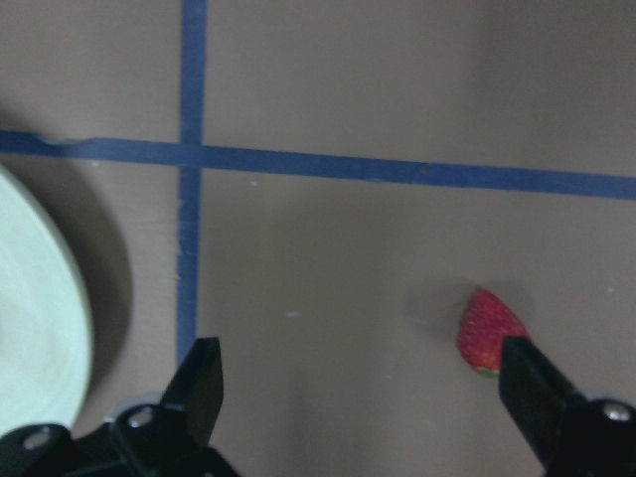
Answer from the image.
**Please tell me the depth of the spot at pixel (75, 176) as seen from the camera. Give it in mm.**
199 millimetres

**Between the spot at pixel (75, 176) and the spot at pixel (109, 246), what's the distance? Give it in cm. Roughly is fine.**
3 centimetres

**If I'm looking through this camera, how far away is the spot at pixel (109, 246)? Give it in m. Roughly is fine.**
0.21 metres

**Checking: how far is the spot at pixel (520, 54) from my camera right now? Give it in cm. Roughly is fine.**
18 centimetres

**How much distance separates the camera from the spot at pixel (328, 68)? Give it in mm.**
186 millimetres

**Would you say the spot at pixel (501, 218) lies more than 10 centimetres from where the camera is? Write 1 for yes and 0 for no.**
1

